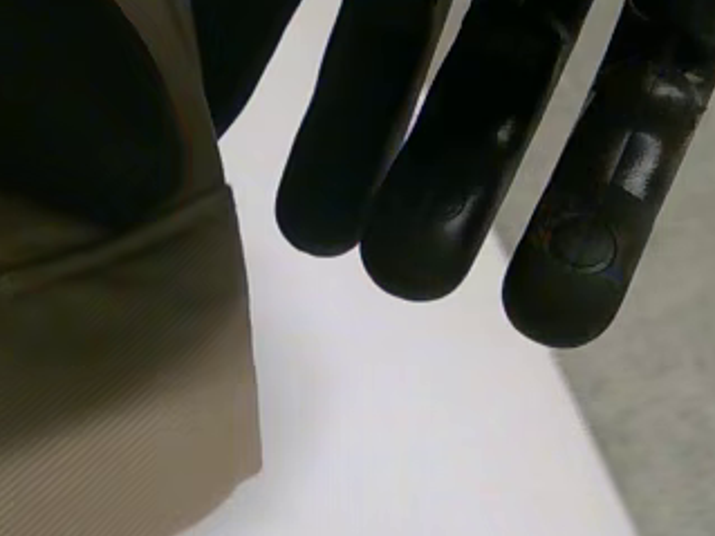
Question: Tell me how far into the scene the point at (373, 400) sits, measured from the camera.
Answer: 30.0 cm.

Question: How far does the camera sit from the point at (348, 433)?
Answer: 27.4 cm.

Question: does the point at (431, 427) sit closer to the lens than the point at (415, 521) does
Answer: No.

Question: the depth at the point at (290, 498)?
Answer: 22.9 cm.

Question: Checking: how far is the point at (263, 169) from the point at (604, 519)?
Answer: 27.8 cm.

